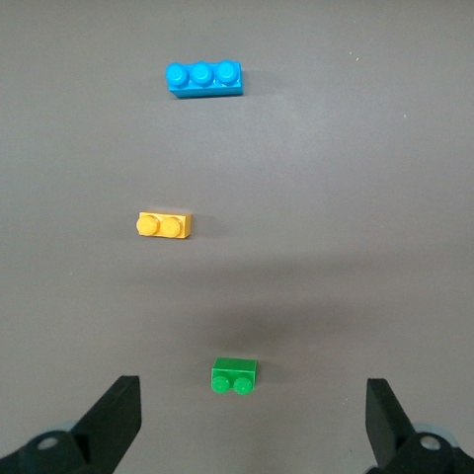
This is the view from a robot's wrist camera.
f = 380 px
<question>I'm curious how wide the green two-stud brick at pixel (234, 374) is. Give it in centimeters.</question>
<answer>6.5 cm</answer>
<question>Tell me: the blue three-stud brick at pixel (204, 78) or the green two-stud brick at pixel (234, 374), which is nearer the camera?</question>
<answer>the blue three-stud brick</answer>
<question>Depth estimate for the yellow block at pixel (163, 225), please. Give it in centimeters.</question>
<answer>51.2 cm</answer>
